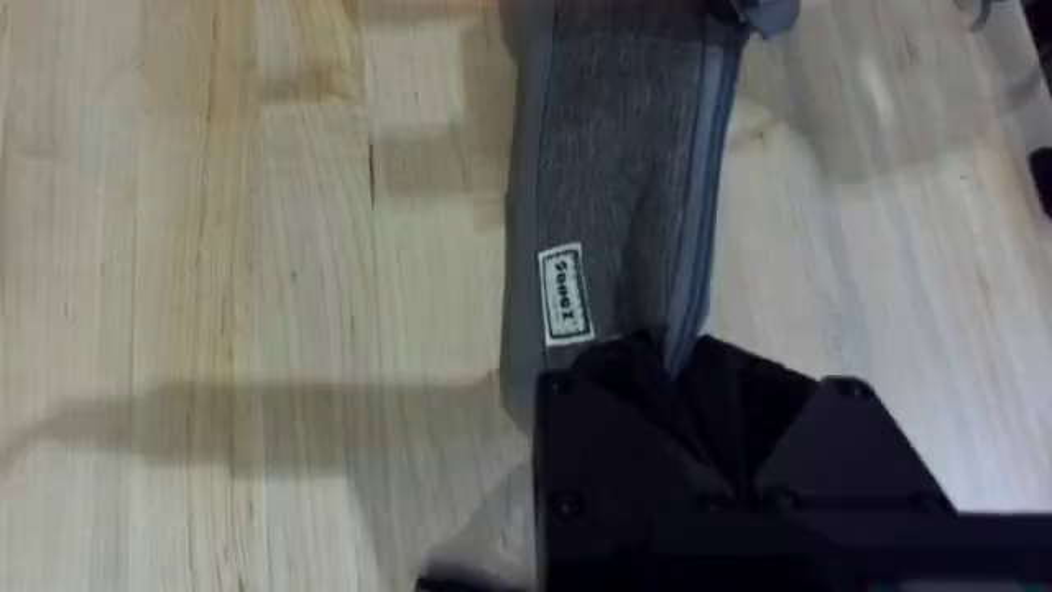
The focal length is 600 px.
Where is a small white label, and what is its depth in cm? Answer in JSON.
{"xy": [567, 319], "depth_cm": 22.6}
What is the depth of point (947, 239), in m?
0.347
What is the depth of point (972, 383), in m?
0.326
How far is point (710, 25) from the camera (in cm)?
20.8
